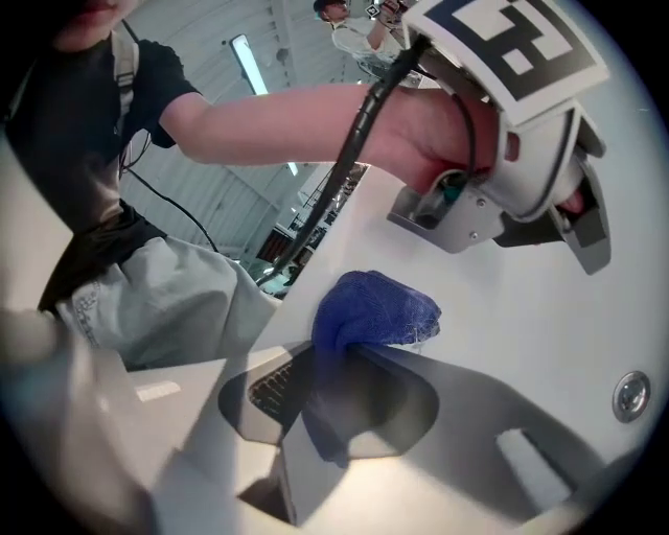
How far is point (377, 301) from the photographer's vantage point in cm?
11.3

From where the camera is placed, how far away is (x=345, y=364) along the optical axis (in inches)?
3.89

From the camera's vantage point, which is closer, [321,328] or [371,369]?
[371,369]

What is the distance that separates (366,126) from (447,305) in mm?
173

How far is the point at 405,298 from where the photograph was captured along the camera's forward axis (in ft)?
0.38

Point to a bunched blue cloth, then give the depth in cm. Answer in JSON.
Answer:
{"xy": [374, 309], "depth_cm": 11.1}

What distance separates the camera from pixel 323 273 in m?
0.15

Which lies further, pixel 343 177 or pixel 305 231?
pixel 305 231

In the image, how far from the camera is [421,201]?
9.6 cm

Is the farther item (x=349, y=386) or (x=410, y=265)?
(x=410, y=265)

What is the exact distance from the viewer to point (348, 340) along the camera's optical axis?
0.336ft

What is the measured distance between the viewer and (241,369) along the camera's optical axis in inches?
2.47

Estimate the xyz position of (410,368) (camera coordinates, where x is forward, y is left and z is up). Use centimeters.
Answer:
(6.2, -3.6, -4.8)

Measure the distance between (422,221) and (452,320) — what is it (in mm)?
115

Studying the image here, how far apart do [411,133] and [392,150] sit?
16 millimetres

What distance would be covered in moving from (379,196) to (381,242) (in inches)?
2.51

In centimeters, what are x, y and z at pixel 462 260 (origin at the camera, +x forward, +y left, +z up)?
(16.1, -15.6, 0.7)

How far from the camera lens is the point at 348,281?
0.12 meters
